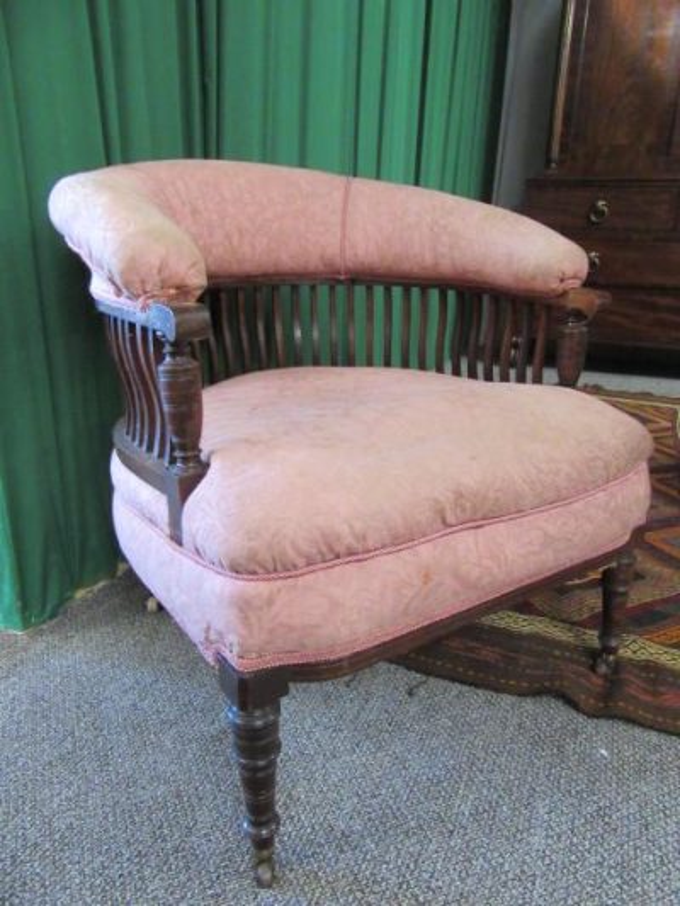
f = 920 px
Prompt: I need the actual distance from the pink seat cushion near (378, 507) to the antique chair near (345, 420), not the on-screen one.
a) 0.094 m
b) 0.186 m
c) 0.366 m
d) 0.722 m
Response: b) 0.186 m

Prompt: Width of the antique chair near (345, 420) please.
a) 2.116 m
b) 1.182 m
c) 0.661 m
Response: c) 0.661 m

Prompt: Let me know the length of the turned armrest support near (169, 391).
a) 0.526 m
b) 0.258 m
Response: b) 0.258 m

Prompt: How long is the pink seat cushion near (378, 507), as best you can tell?
a) 0.600 m
b) 0.410 m
Response: a) 0.600 m

